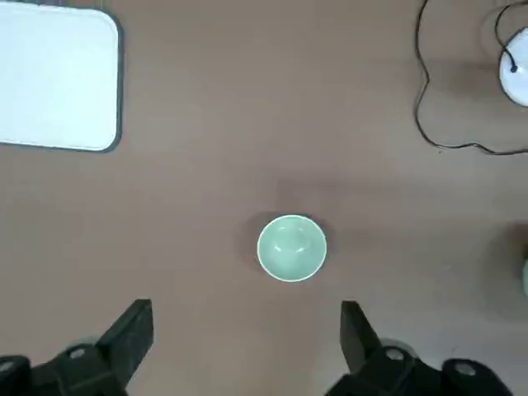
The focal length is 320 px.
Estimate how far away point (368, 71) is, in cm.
56.2
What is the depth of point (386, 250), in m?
0.610
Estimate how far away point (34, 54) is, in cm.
55.9
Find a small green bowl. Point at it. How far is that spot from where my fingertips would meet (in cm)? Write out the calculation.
Where the fingertips would meet: at (248, 306), depth ≈ 15.6 cm
Small green bowl: at (292, 241), depth ≈ 59.1 cm
Ahead = object depth − fingertip depth = 59.1 − 15.6 = 43.5 cm
Right of the fingertips ≈ 5.8 cm
Down from the fingertips ≈ 2.1 cm
Total distance = √(ahead² + right² + down²) = √(43.5² + 5.8² + 2.1²) = 43.9 cm
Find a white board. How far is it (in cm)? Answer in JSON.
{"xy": [59, 53], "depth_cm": 55.8}
